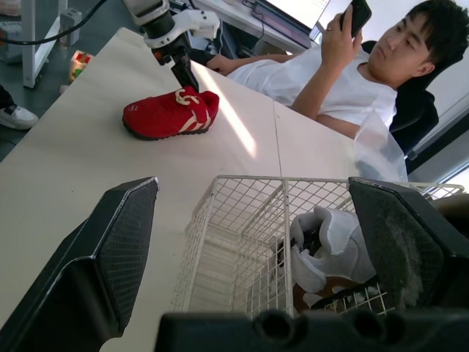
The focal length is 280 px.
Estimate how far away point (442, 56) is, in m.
0.761
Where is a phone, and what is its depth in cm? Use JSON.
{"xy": [362, 12], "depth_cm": 64.5}
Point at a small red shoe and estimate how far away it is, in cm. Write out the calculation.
Pixel: (183, 111)
Endpoints: (123, 120), (217, 106)
Size in pixels = √((217 - 123)² + (120 - 106)²) = 95 px
True size ≈ 15.4 cm
Depth = focal length × true size / size in pixels = 280 × 15.4 / 95 = 45.4 cm
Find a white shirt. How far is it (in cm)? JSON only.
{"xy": [354, 97], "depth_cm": 84.5}
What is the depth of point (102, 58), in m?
0.507
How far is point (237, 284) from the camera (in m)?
0.343
